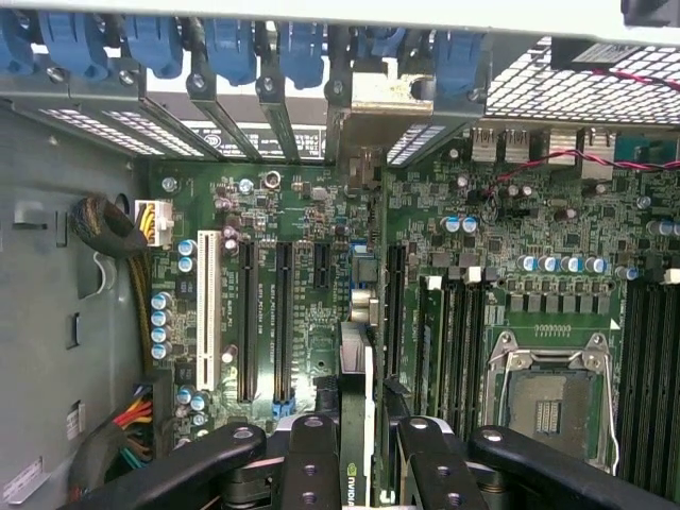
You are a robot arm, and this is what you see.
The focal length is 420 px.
The distance from the camera to point [220, 394] is 23 centimetres.
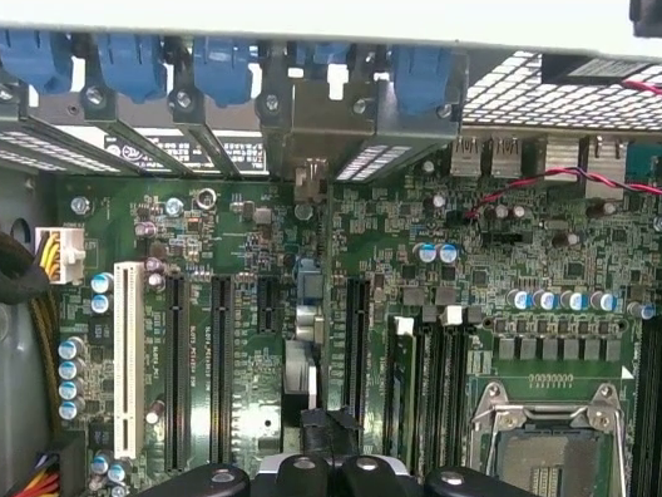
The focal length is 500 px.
The distance from the camera to point [608, 452] is 24 centimetres.
